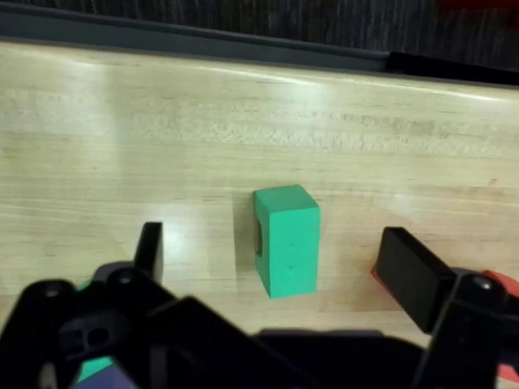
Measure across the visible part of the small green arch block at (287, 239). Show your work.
True span ≈ 8.2 cm
Edge pixels: (285, 185), (290, 295)
Span in pixels = √((290 - 285)² + (295 - 185)²) = 110 px
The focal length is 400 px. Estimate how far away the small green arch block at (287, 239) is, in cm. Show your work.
Distance from the camera = focal length · true span / span in pixels = 400 · 8.2 / 110 = 29.8 cm
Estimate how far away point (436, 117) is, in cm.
29.6
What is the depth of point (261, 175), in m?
0.294
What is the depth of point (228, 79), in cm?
25.9
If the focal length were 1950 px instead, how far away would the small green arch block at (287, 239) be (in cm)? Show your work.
Distance from the camera = focal length · true span / span in pixels = 1950 · 8.2 / 110 = 145.4 cm
